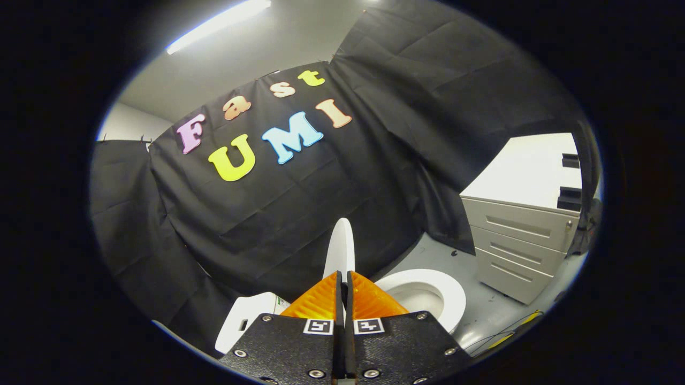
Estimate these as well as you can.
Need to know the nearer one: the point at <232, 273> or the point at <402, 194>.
point at <232, 273>
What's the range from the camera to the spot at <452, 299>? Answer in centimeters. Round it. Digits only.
29
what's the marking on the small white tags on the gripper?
black square fiducial-style pattern
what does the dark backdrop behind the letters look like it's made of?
black fabric or sheeting
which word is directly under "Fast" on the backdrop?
UMI
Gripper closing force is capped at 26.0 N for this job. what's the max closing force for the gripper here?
26.0 N
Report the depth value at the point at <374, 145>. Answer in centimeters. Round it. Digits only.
119
